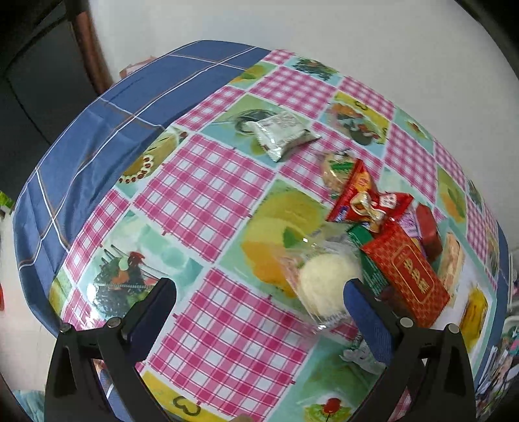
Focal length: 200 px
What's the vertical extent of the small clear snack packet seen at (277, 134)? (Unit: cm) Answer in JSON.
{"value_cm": 1.9}
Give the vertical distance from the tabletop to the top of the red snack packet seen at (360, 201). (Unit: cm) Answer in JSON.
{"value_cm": 5.3}
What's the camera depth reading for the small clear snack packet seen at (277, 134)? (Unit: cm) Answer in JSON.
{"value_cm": 22.7}
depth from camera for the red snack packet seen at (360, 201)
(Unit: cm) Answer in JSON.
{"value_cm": 17.3}
